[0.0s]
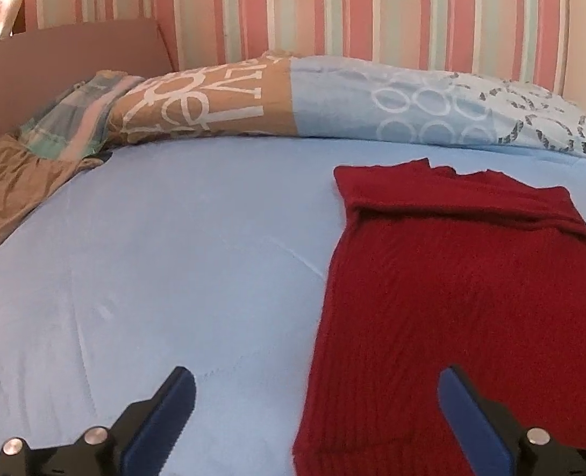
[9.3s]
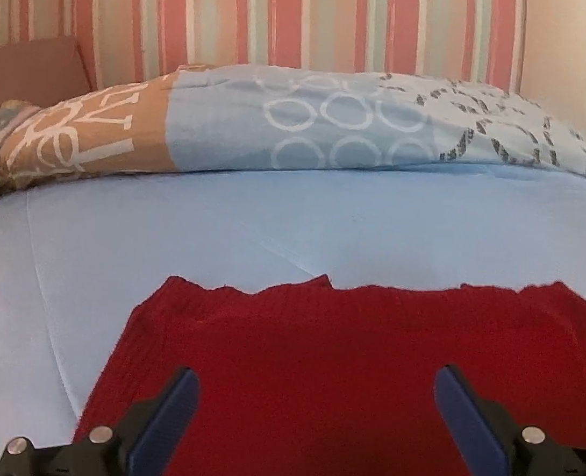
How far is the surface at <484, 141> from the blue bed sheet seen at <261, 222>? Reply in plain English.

Going straight from the surface at <484, 141> to the blue bed sheet seen at <261, 222> covers 0.462 m.

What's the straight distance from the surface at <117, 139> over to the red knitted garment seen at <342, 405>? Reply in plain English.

The Euclidean distance from the surface at <117, 139> to the red knitted garment seen at <342, 405> measures 0.619 m.

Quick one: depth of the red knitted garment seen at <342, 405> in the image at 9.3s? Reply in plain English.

Looking through the camera, the red knitted garment seen at <342, 405> in the image at 9.3s is about 0.181 m away.

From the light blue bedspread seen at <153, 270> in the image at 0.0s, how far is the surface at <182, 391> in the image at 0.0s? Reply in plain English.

The Euclidean distance from the light blue bedspread seen at <153, 270> in the image at 0.0s to the surface at <182, 391> in the image at 0.0s measures 0.290 m.

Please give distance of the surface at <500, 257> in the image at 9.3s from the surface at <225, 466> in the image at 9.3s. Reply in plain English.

Measured in 3D, the distance from the surface at <500, 257> in the image at 9.3s to the surface at <225, 466> in the image at 9.3s is 0.358 m.

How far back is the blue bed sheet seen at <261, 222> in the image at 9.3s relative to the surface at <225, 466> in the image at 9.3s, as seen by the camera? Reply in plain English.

Behind the surface at <225, 466> in the image at 9.3s, at a greater camera distance, sits the blue bed sheet seen at <261, 222> in the image at 9.3s, by 0.263 m.

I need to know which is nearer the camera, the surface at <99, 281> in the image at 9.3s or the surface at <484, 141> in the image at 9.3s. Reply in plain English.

In the depth comparison of the surface at <99, 281> in the image at 9.3s and the surface at <484, 141> in the image at 9.3s, the closer one is the surface at <99, 281> in the image at 9.3s.

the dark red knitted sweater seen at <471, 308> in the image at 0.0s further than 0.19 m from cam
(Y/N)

Y.

